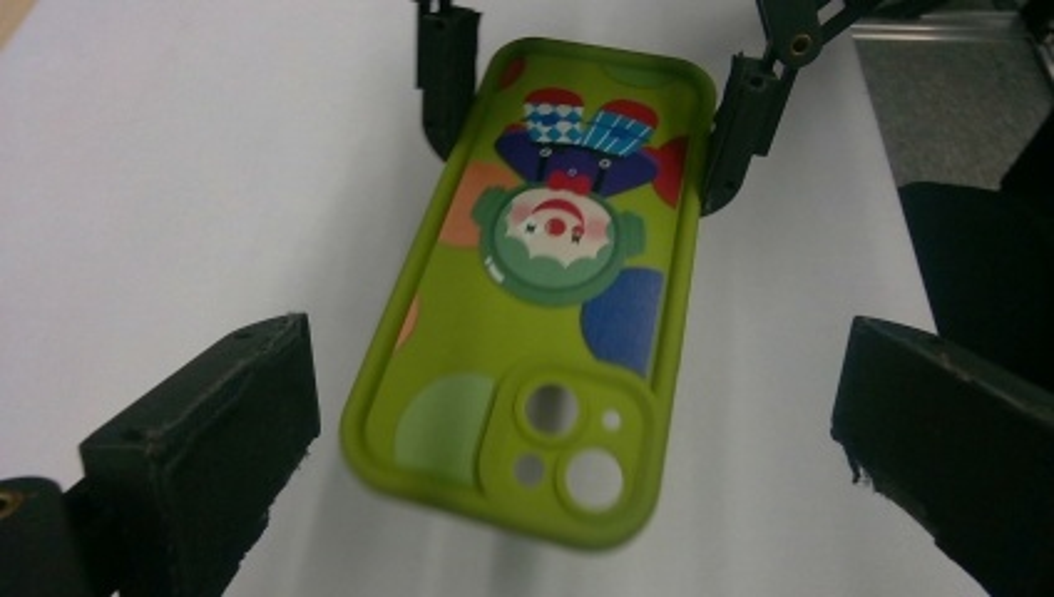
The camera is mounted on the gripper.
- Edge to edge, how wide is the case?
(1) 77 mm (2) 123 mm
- 1
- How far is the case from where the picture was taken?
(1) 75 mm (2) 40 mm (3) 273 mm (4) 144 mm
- 4
